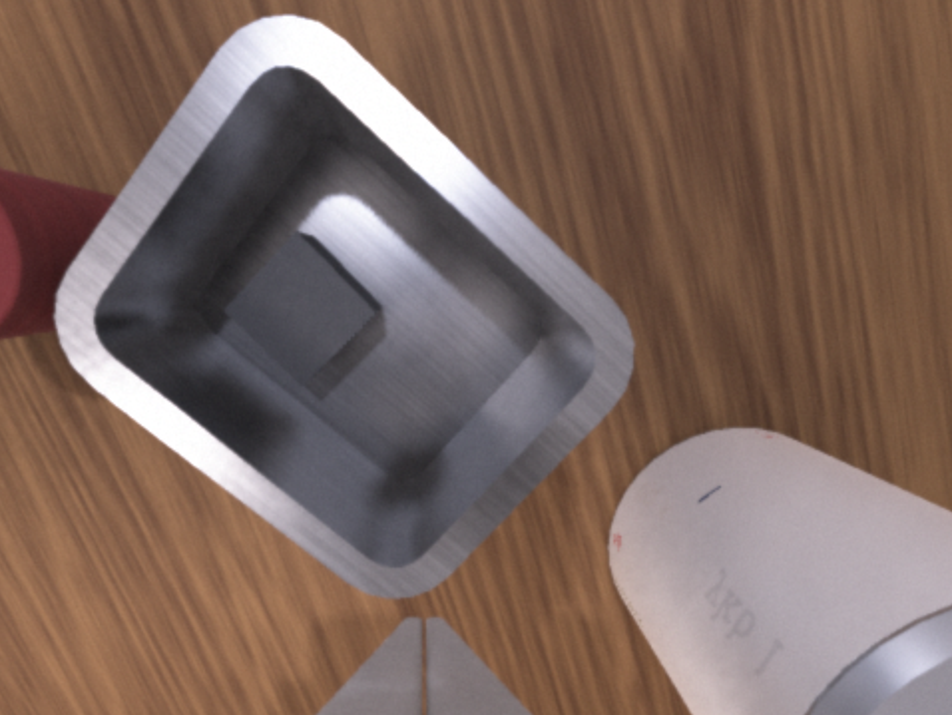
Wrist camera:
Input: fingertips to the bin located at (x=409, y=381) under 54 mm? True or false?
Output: False
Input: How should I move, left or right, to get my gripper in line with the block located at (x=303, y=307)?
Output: Left
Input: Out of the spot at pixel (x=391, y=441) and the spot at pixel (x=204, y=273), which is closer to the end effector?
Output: The spot at pixel (x=391, y=441)
